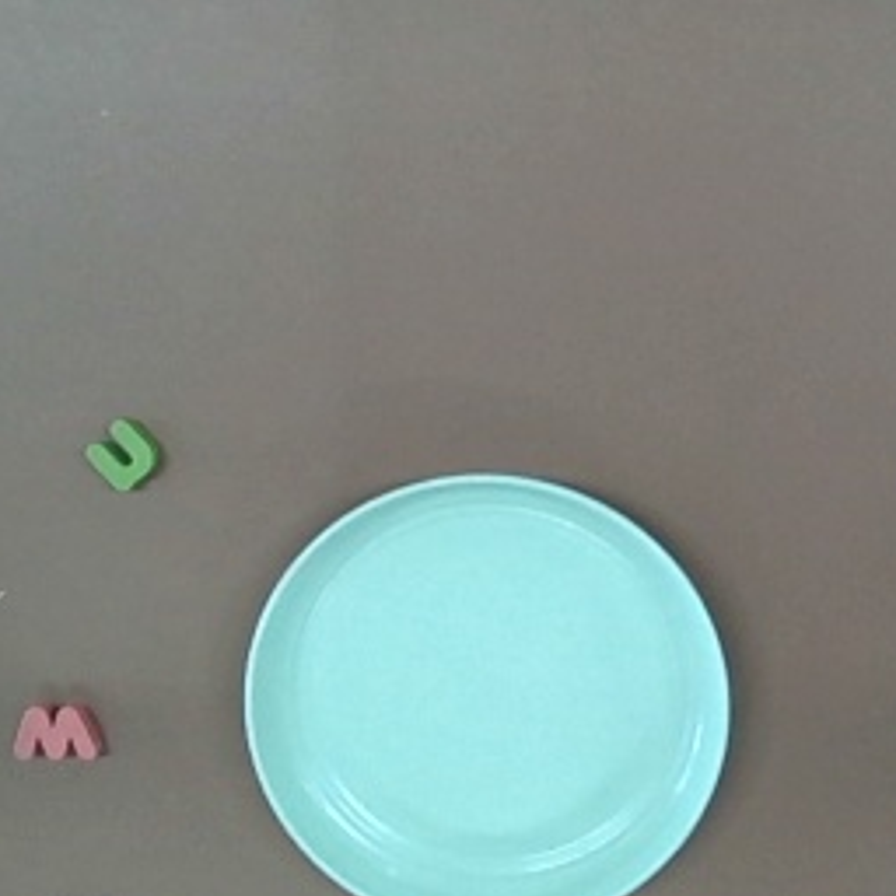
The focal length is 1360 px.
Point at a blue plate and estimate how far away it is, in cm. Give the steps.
Position in the image: (484, 663)
Edge pixels: (246, 705), (726, 705)
Span in pixels = 726 - 246 = 480 px
Actual span ≈ 19.7 cm
Depth = focal length × actual span / span in pixels = 1360 × 19.7 / 480 = 55.8 cm
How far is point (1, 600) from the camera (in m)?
0.576
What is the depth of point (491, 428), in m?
0.560
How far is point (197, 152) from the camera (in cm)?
54.3
